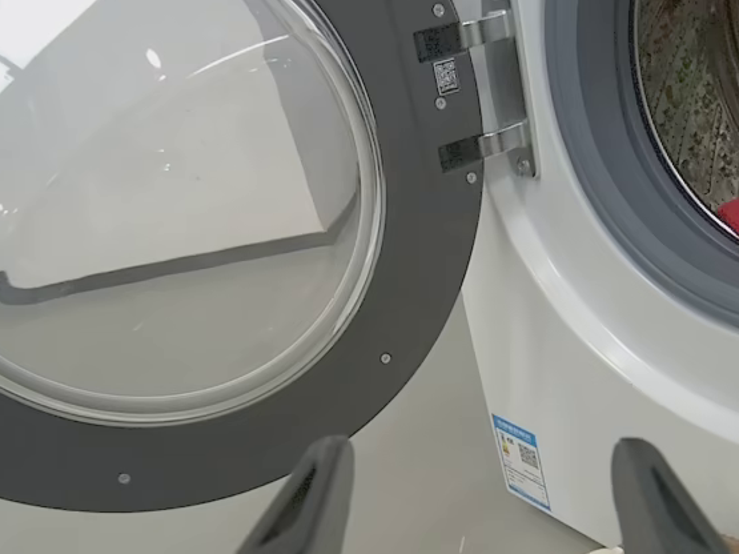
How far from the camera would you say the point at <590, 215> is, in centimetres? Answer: The point at <590, 215> sits about 47.1 cm away.
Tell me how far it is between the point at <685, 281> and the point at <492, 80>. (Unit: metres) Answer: It comes to 0.200 m.
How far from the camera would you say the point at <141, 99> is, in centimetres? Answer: Its depth is about 42.2 cm.
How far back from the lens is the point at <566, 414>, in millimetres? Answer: Maybe 557 mm.
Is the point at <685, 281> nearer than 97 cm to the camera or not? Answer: Yes
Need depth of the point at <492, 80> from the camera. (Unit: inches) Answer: Looks like 18.9 in.
